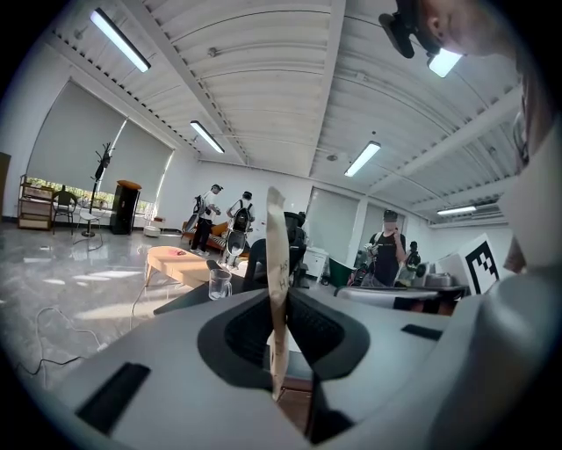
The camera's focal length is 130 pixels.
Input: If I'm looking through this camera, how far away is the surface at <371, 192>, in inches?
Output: It's 133.4 in away.
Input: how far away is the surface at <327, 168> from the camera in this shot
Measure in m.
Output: The surface at <327, 168> sits about 3.197 m away.
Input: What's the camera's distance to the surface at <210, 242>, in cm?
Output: It's 329.5 cm away.
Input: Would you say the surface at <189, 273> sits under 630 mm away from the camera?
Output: No
